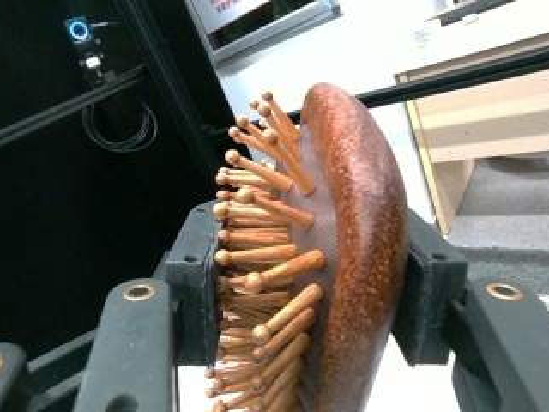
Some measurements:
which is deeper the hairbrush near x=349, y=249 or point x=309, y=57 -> Point x=309, y=57, by depth.
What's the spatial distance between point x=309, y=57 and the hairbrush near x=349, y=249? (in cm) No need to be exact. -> approx 137 centimetres
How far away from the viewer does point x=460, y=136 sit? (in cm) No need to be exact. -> The camera is 126 centimetres from point x=460, y=136.
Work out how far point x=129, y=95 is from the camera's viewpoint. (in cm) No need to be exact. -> Depth: 138 centimetres.
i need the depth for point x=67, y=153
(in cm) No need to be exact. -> Roughly 124 centimetres from the viewpoint.
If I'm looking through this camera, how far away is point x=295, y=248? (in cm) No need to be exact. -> Close to 9 centimetres.
